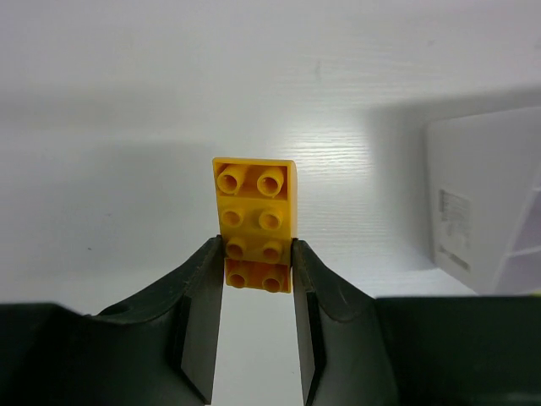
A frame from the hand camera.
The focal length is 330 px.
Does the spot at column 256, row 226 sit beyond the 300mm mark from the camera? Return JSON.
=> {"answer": false}
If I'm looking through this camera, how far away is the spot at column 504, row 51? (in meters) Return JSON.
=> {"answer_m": 0.291}
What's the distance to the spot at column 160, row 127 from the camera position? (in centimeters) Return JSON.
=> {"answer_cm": 26.7}
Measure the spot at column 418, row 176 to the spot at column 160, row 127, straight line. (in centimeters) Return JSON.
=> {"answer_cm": 23.0}
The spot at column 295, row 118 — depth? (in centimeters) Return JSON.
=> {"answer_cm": 28.0}
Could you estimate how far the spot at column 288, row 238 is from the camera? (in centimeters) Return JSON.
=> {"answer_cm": 13.7}
